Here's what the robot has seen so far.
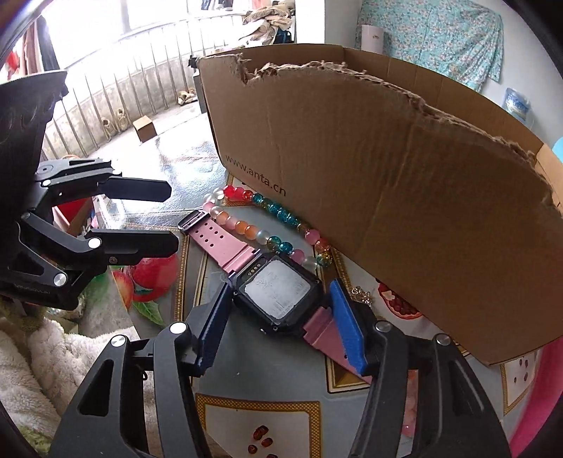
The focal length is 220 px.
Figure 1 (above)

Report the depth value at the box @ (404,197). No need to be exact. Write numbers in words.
Eighty-one millimetres.
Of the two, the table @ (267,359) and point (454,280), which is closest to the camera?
Point (454,280).
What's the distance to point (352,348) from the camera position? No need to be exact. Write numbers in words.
Seventy-seven millimetres.
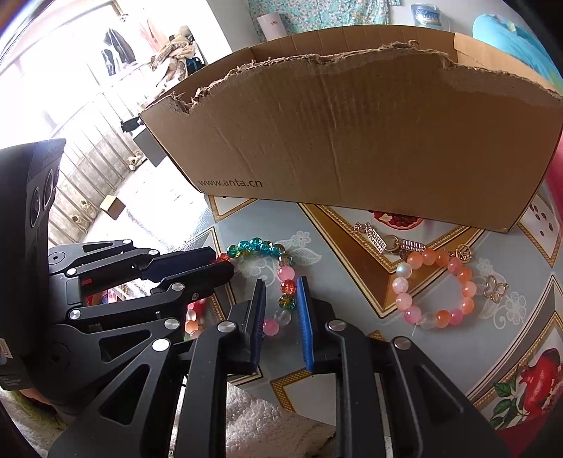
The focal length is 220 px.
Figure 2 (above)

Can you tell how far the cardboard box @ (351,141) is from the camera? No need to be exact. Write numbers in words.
Ninety-nine millimetres.
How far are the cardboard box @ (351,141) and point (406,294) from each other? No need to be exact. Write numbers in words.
Eighty-seven millimetres.
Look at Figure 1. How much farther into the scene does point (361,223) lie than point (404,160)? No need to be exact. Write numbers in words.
Forty-five millimetres.
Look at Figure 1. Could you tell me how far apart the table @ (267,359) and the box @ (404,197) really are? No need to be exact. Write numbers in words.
One hundred thirteen millimetres.
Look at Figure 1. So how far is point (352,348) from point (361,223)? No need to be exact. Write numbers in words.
Sixty-seven millimetres.
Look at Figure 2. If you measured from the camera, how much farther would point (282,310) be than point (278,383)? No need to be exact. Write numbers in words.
Twenty-four millimetres.
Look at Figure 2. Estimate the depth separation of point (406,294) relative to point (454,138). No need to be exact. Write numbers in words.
Thirty-two millimetres.
